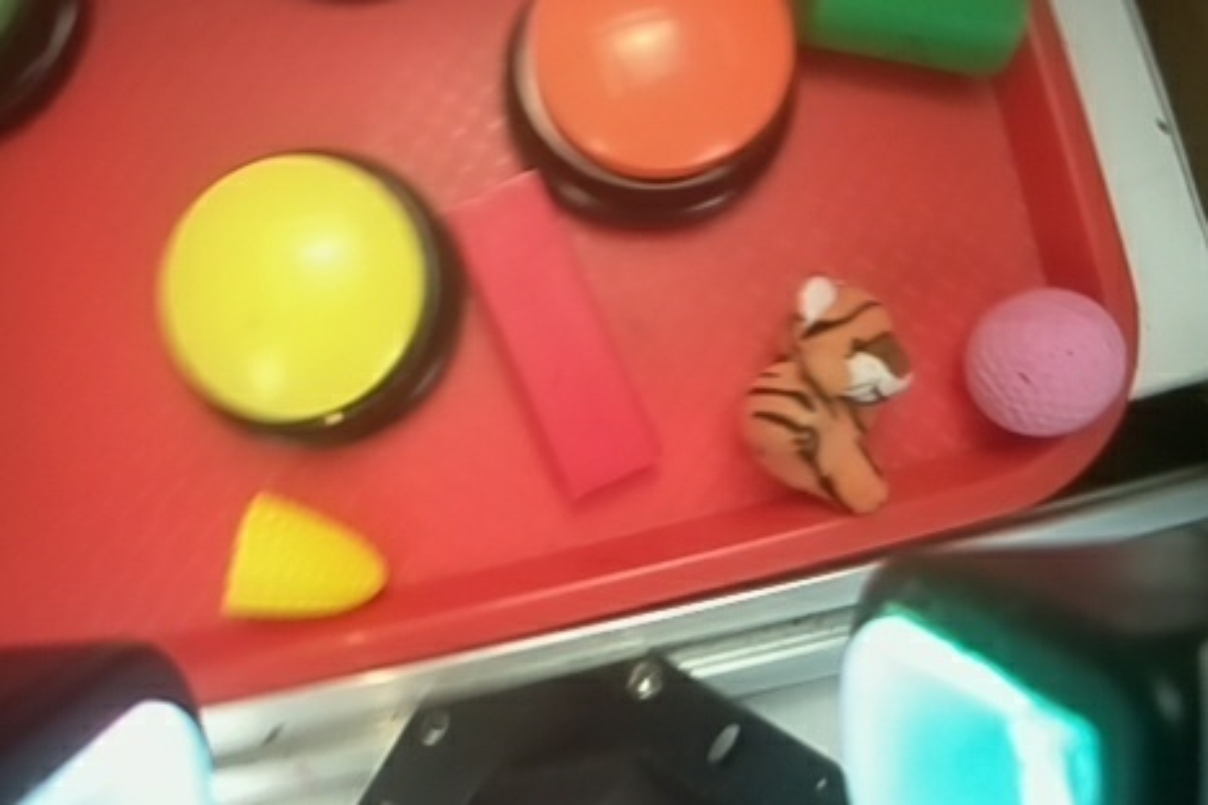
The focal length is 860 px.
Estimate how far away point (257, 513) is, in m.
0.23
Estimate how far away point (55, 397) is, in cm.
25.8
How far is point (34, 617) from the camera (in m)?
0.25
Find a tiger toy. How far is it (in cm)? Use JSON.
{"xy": [813, 399], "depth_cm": 21.4}
